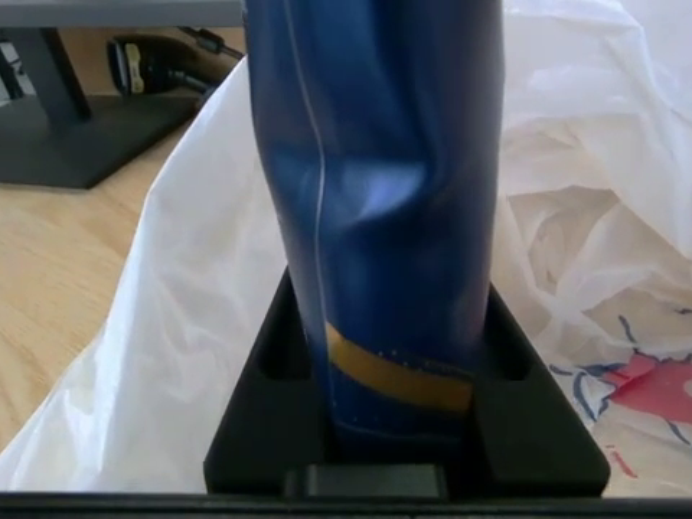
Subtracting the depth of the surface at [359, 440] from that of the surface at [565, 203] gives 16 cm.
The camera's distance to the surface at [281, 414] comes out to 7 cm.
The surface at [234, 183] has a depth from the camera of 14 cm.
